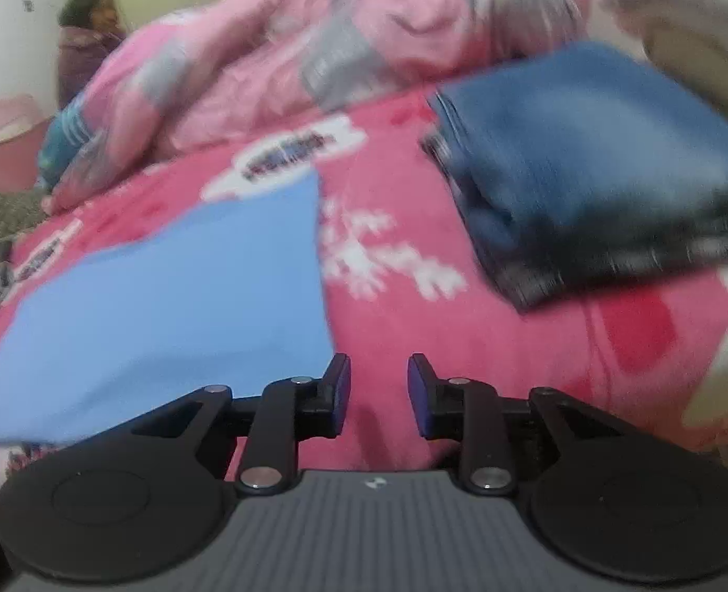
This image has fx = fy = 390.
Operator: From the camera, how far is pixel (394, 118)?
[A] 51 cm [B] 78 cm
Robot: [A] 51 cm
Operator: Note to self: check how much farther pixel (328, 79) is from the camera than pixel (581, 146).
[A] 12 cm [B] 44 cm [C] 6 cm [D] 22 cm
Robot: [B] 44 cm
Operator: For this image, determine the depth of pixel (566, 120).
[A] 18 cm [B] 31 cm
Robot: [A] 18 cm
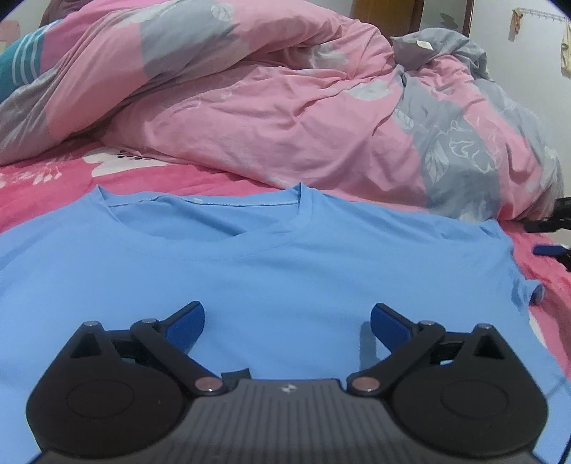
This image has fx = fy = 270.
Operator: From the camera, how far is pixel (252, 370)?
[A] 7 cm [B] 4 cm [C] 2 cm [D] 12 cm
Robot: [D] 12 cm
Operator: Note to self: check how much farther pixel (444, 63) is from the camera than pixel (111, 412).
[A] 37 cm [B] 24 cm
Robot: [A] 37 cm
Operator: For this image, determine the depth of pixel (147, 191).
[A] 15 cm [B] 22 cm
Robot: [B] 22 cm
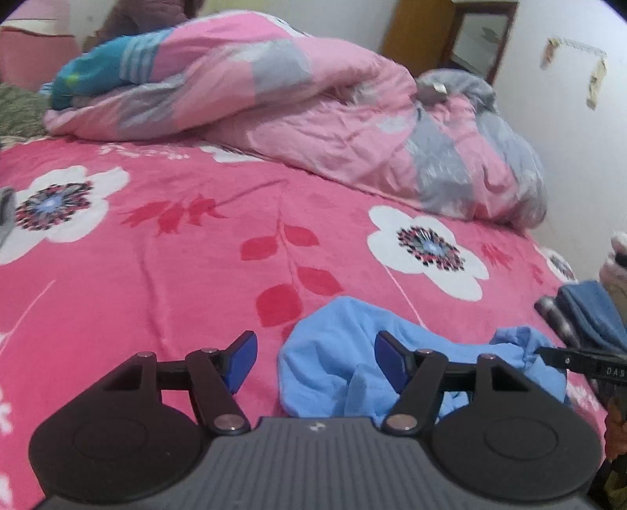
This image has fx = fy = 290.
Operator: From the camera, how far is pixel (163, 483)?
[A] 4 cm [B] 2 cm
Robot: [A] 4 cm
Operator: Note to self: check how much farther pixel (402, 182) is from the camera than pixel (204, 275).
[A] 16 cm [B] 30 cm [C] 9 cm [D] 5 cm
Robot: [B] 30 cm
Operator: For this image, determine the depth of pixel (275, 374).
[A] 43 cm [B] 21 cm [C] 10 cm
Robot: [B] 21 cm
